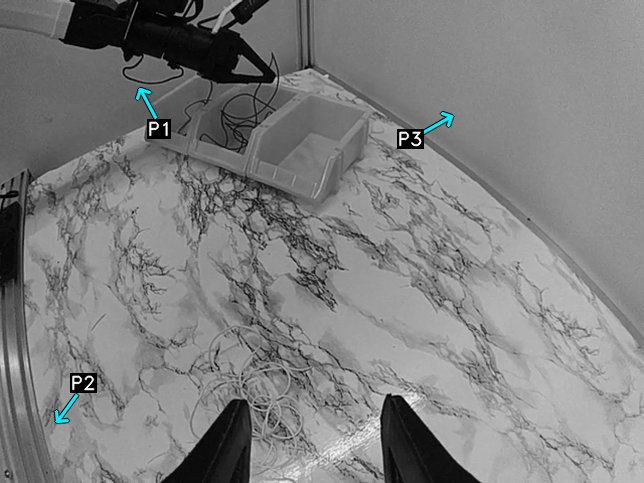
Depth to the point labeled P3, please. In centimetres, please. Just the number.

54.3

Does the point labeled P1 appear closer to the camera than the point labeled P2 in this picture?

no

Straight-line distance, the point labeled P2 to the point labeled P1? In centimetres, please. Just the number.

65.5

